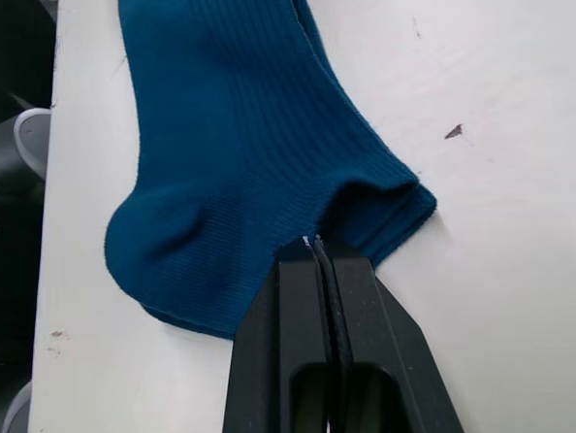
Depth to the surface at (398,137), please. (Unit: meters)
0.124m.

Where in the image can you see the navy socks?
(234,142)

